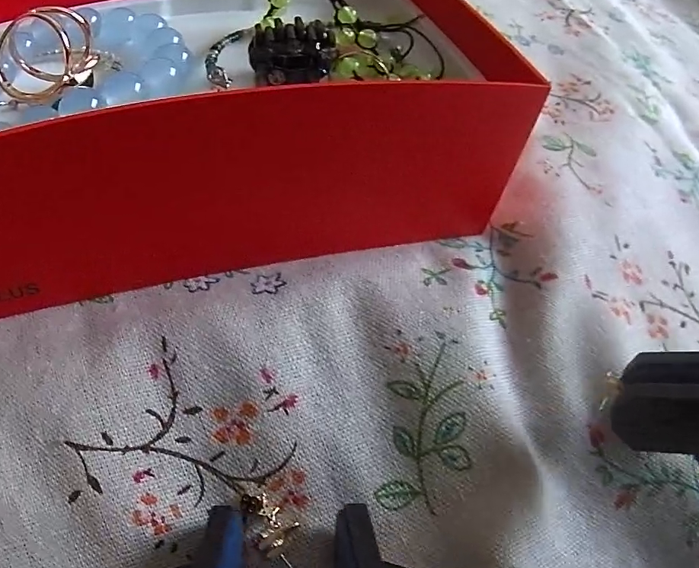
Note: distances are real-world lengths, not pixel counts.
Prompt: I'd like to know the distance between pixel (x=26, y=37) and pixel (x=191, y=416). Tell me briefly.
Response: They're about 12.9 centimetres apart.

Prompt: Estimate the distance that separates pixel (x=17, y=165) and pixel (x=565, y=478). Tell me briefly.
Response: I get 14.7 centimetres.

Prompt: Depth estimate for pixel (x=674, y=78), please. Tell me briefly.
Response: It's roughly 28.1 centimetres from the lens.

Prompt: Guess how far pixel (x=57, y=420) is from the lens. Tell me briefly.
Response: 11.3 centimetres from the camera.

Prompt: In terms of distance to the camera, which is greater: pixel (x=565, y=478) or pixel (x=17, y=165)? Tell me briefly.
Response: Looks like pixel (x=565, y=478).

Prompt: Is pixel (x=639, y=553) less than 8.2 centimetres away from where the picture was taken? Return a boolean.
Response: false

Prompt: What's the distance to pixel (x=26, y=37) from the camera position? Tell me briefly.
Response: Close to 14.2 centimetres.

